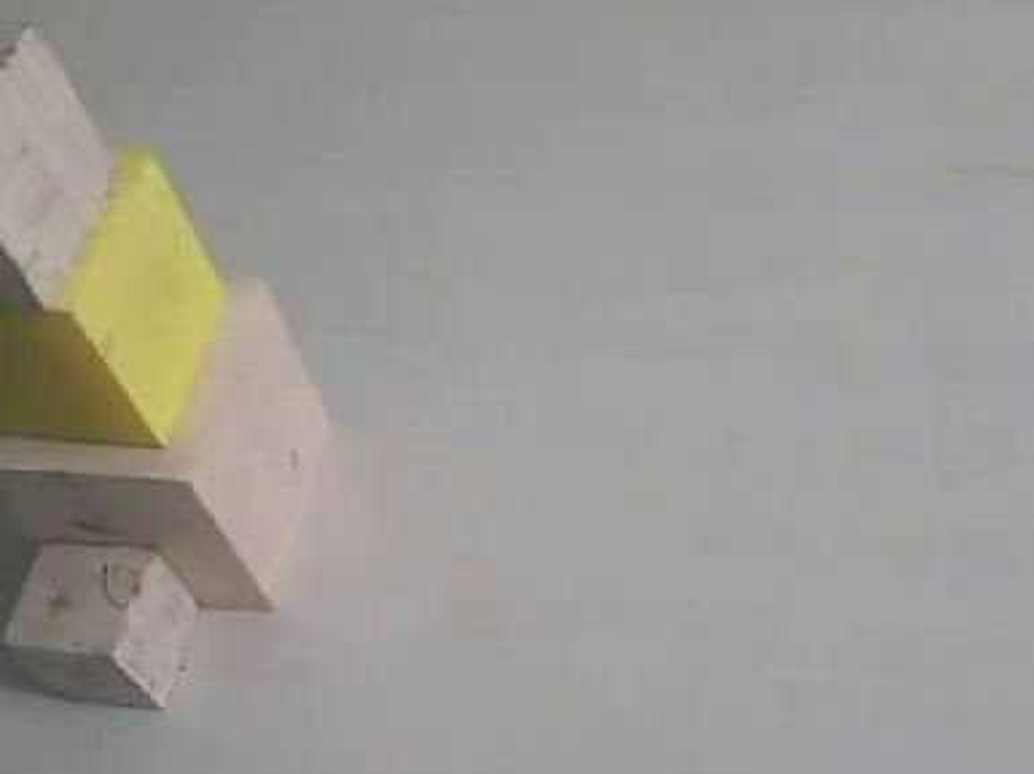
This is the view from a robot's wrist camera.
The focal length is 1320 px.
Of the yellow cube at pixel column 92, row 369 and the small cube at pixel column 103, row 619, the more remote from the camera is the small cube.
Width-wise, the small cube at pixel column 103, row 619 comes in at 53 mm.
